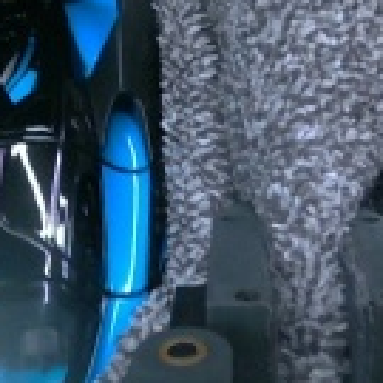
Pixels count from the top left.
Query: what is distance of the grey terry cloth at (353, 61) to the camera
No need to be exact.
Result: 8 centimetres
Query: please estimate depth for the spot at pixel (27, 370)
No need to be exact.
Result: 10 centimetres
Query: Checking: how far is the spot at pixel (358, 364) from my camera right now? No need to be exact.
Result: 7 centimetres
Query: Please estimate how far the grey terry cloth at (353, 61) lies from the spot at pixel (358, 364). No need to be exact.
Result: 4 centimetres
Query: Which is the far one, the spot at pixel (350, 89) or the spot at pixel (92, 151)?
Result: the spot at pixel (92, 151)
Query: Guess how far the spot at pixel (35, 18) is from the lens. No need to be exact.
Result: 13 centimetres
